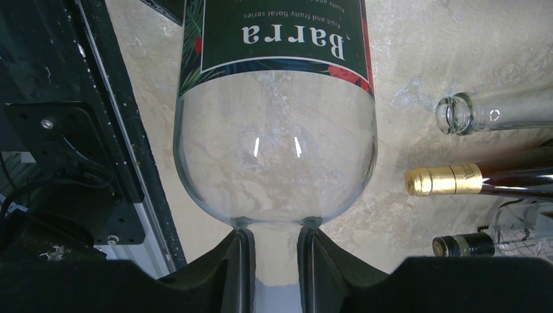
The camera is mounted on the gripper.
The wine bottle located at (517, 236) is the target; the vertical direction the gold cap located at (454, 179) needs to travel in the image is down.
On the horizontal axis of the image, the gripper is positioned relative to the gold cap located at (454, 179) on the left.
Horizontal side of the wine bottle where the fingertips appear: left
